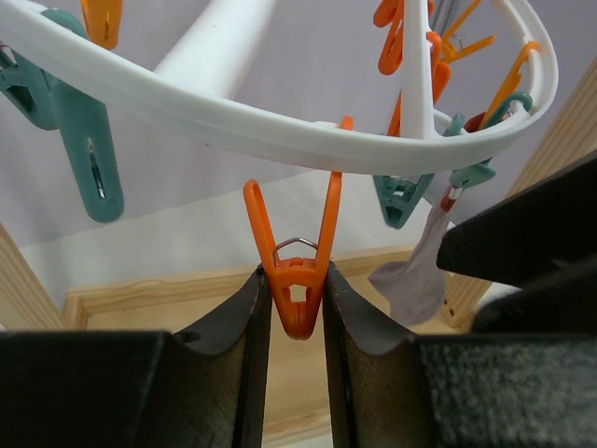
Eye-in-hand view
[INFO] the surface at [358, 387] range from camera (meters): 0.063
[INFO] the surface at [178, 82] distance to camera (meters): 0.107
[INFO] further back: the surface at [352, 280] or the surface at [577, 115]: surface at [352, 280]
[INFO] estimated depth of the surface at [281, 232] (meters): 0.680
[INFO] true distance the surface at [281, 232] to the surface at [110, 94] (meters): 0.578
